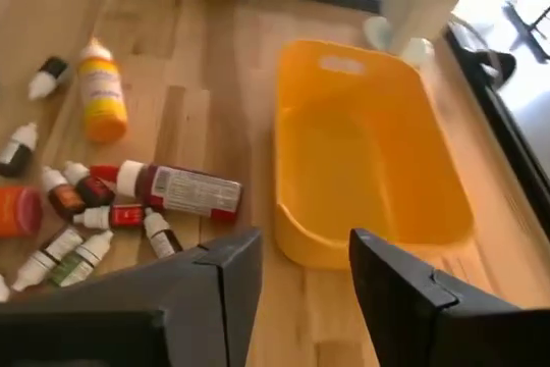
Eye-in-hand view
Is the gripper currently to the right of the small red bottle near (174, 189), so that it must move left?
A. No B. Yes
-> B
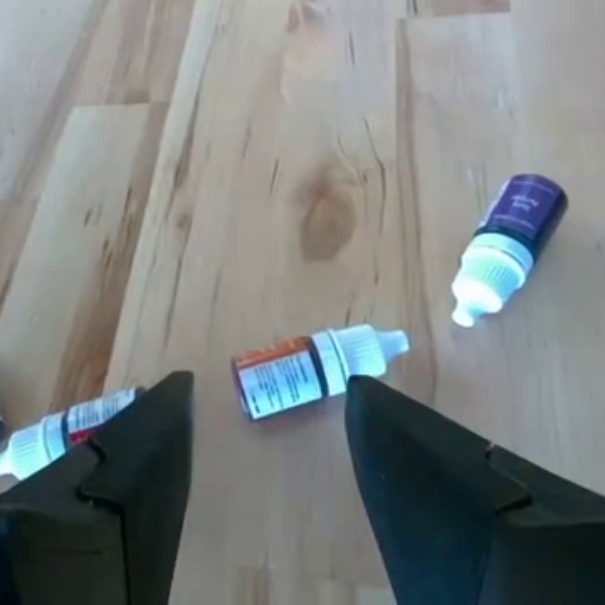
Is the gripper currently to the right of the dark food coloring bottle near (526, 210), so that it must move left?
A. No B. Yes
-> A
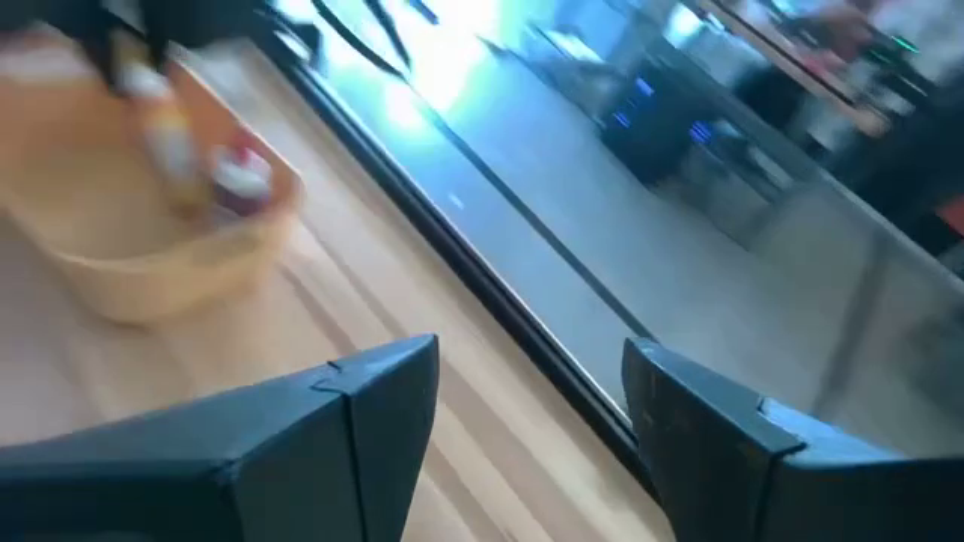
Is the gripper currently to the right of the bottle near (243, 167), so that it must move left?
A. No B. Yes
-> B
